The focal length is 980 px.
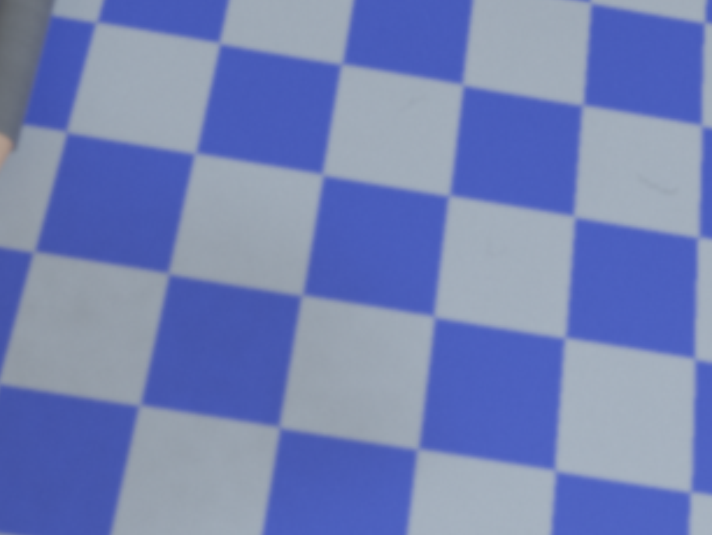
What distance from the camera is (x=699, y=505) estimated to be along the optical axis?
0.530ft

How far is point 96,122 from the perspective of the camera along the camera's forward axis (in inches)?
6.93

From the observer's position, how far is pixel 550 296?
172 mm

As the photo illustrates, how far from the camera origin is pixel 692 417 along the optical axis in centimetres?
16.6

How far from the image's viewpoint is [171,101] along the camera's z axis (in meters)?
0.178

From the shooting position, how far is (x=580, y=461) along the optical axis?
162mm
